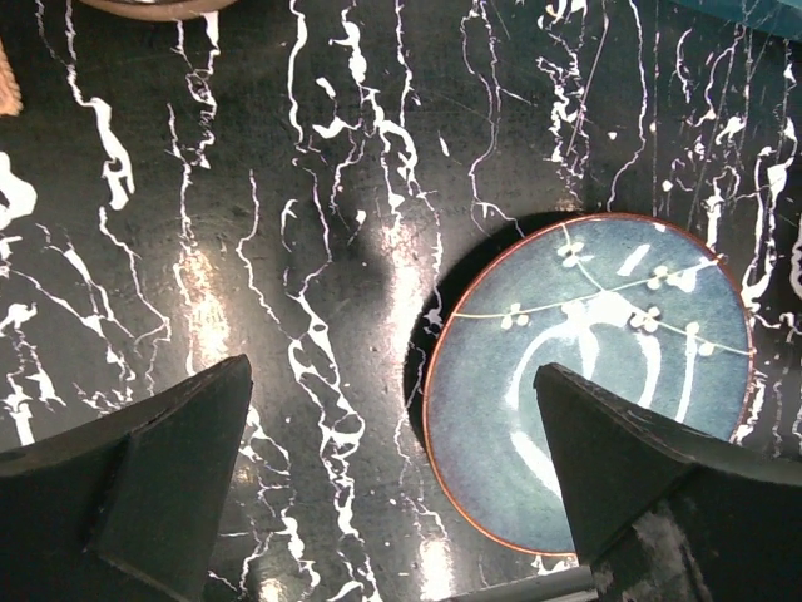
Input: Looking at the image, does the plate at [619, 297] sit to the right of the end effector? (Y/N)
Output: Y
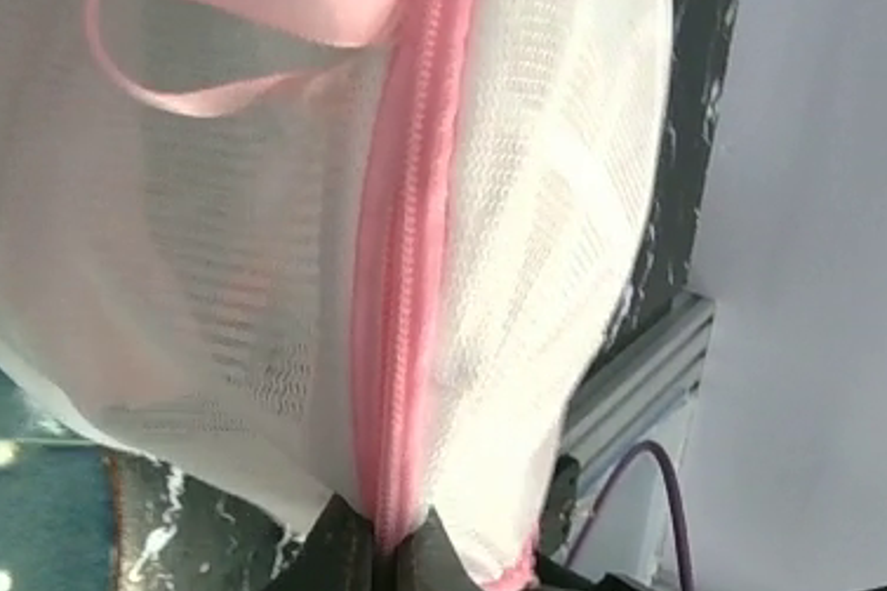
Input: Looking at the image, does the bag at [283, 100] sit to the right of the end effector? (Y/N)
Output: N
